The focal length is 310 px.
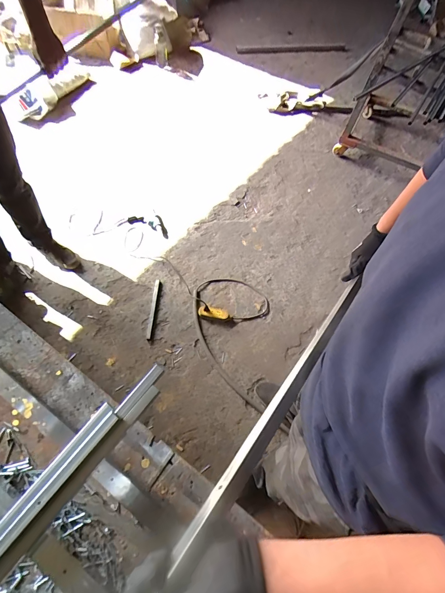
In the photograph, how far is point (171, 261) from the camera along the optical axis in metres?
1.76

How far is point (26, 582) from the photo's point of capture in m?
0.57

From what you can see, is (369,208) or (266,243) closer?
(266,243)

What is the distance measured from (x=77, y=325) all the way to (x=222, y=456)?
3.015ft

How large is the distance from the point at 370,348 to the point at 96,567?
657 mm

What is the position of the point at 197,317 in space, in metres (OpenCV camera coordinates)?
(-0.128, 0.108, 1.583)

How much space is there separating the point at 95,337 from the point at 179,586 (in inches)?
54.26

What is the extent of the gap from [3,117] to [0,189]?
0.40 m

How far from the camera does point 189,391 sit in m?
1.42

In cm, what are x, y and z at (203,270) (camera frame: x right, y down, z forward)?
(-10.5, -14.7, 173.8)

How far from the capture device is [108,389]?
1.41 metres

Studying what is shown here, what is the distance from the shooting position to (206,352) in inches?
59.75

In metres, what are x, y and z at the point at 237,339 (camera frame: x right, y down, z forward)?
(0.077, 0.215, 1.572)

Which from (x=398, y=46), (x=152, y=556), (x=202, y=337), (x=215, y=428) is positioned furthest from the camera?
(x=398, y=46)

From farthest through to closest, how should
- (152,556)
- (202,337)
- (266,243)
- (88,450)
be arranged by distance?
(266,243) → (202,337) → (88,450) → (152,556)

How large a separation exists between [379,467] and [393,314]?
0.19 m

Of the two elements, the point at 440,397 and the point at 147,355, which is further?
the point at 147,355

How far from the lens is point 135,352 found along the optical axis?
148.8cm

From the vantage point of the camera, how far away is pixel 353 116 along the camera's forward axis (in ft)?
7.84

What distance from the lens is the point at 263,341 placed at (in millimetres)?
1580

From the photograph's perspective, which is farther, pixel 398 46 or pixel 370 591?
pixel 398 46

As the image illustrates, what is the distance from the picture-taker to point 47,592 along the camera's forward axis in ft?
1.86

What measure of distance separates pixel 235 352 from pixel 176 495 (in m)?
0.91
